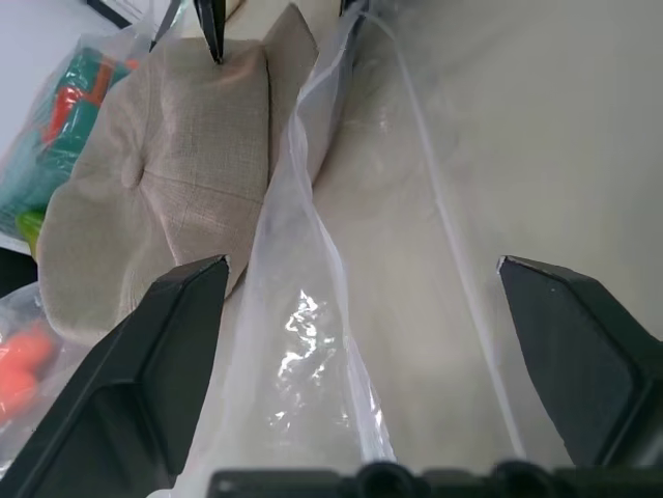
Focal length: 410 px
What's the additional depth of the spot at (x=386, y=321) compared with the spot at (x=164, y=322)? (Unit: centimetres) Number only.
6.6
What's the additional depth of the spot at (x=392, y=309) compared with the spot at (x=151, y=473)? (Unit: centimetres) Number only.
6.6
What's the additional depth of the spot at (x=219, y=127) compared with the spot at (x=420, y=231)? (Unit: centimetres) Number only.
5.9
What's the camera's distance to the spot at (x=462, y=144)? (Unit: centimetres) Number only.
13.9
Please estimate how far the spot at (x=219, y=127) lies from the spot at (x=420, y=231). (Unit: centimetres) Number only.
11.7
